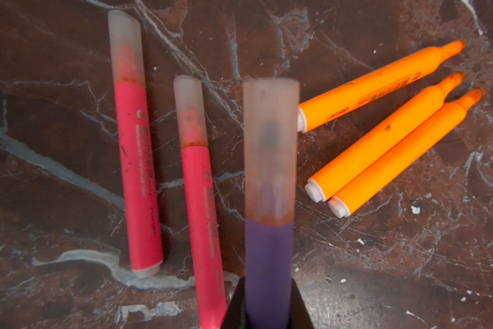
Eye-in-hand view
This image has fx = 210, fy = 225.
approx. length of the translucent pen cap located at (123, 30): 3.6 centimeters
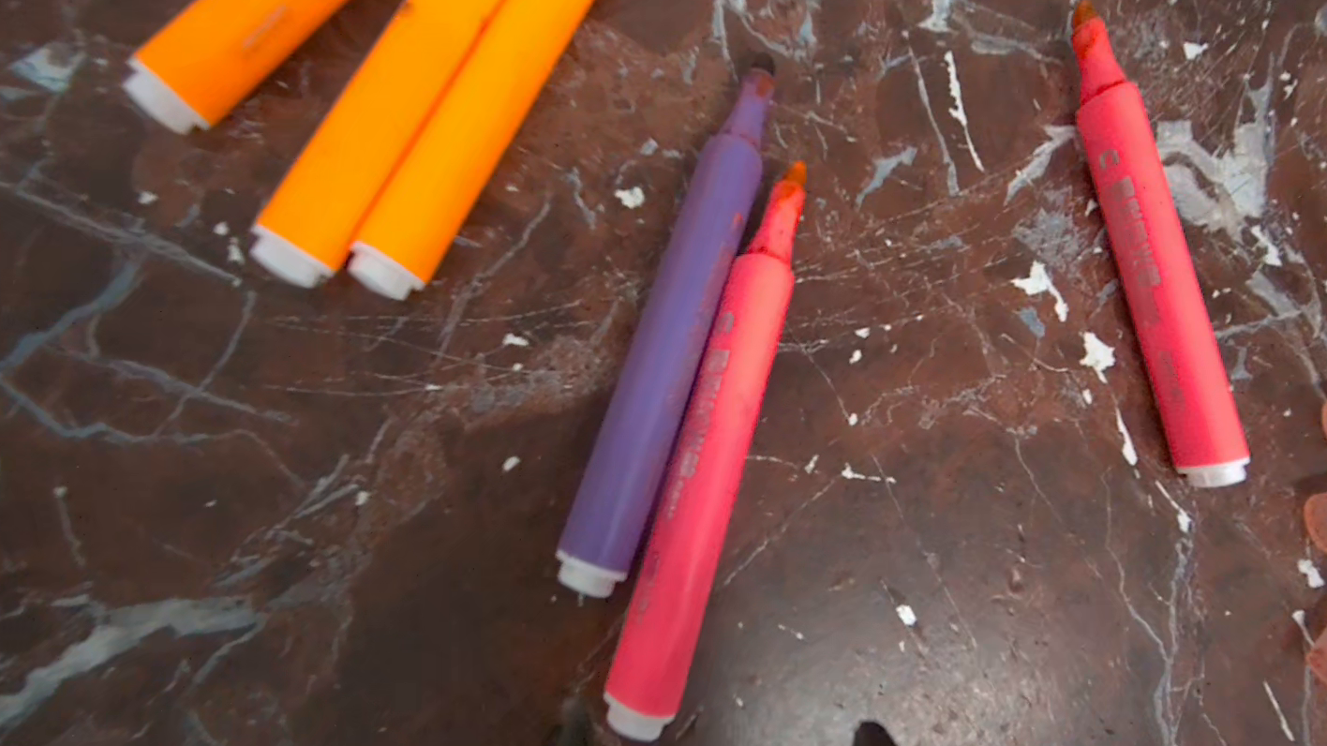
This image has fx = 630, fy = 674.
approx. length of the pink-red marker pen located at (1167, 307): 12.3 centimeters
